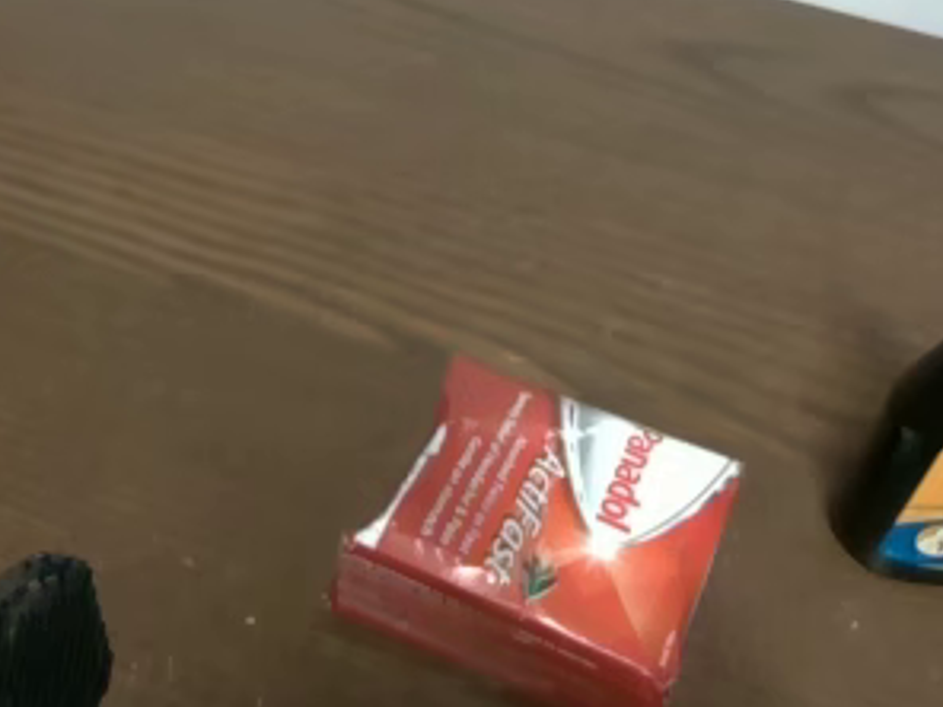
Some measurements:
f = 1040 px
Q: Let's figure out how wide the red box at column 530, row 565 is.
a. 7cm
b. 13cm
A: a.
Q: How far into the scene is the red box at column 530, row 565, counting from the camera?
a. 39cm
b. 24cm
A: b.
